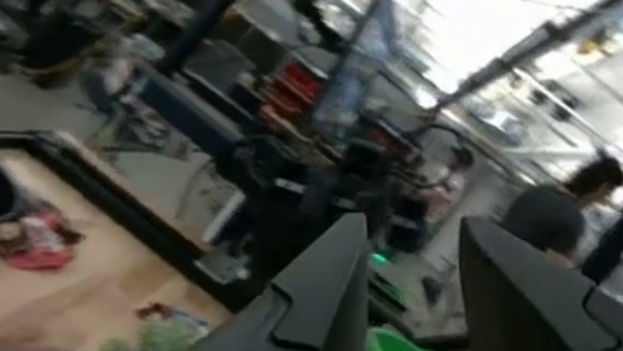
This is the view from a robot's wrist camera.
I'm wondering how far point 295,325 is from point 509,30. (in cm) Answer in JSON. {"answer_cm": 461.9}
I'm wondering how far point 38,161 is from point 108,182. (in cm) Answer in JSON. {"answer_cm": 9.5}
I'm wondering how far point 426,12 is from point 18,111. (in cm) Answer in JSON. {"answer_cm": 313.4}
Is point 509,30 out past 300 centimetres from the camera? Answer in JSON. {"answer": true}
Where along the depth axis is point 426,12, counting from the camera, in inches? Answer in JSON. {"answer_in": 183.4}
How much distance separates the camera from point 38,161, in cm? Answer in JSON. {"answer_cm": 78.9}
